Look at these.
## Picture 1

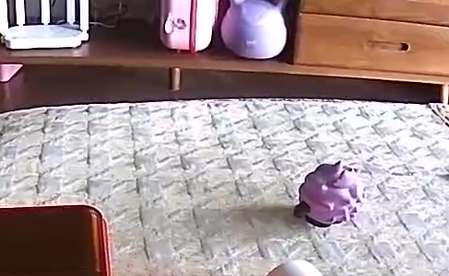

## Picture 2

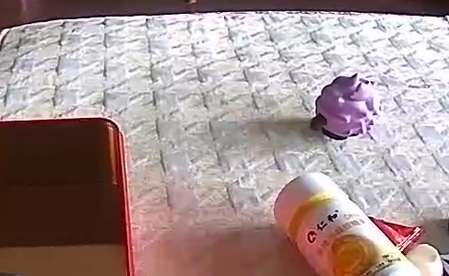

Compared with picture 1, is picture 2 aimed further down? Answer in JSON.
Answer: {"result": "yes"}
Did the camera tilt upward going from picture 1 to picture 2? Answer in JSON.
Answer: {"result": "no"}
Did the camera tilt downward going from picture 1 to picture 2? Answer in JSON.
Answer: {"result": "yes"}
